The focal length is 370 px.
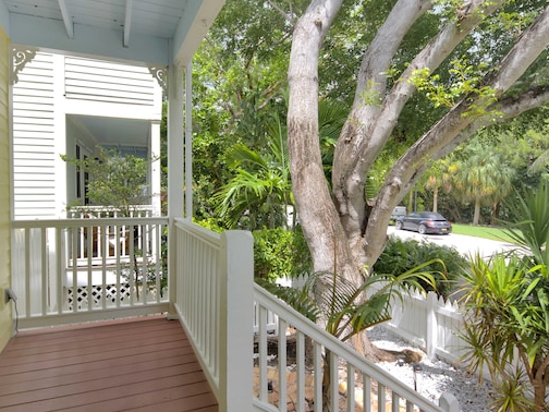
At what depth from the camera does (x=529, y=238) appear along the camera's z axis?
10.1 feet

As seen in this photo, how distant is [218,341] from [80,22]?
9.16ft

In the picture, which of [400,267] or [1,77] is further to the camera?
[400,267]

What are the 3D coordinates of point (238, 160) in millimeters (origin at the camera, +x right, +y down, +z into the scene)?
(-555, -685, 5673)

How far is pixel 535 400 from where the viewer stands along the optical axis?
10.0 feet

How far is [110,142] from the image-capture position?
37.7 ft

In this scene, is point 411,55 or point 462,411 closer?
point 462,411

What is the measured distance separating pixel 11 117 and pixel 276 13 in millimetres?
5742

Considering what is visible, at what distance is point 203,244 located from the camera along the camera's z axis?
7.51 feet

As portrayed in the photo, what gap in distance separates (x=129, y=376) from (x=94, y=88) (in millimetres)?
5527

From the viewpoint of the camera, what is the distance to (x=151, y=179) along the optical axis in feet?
22.6

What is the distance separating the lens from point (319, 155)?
4.60 metres

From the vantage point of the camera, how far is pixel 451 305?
436 cm

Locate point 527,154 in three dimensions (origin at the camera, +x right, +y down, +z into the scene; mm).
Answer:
(15227, -3099, 22436)

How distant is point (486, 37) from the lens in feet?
18.5

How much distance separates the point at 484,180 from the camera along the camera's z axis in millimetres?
23800

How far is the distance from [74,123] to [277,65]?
449cm

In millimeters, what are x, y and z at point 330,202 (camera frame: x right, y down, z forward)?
(678, -44, 4502)

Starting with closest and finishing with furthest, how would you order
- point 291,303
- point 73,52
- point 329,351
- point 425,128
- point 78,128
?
point 329,351 < point 291,303 < point 73,52 < point 425,128 < point 78,128

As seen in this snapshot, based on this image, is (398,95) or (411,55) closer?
(398,95)

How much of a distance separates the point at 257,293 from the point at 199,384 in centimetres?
98

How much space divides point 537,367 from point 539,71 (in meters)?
3.31

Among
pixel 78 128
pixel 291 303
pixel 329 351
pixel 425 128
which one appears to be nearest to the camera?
pixel 329 351
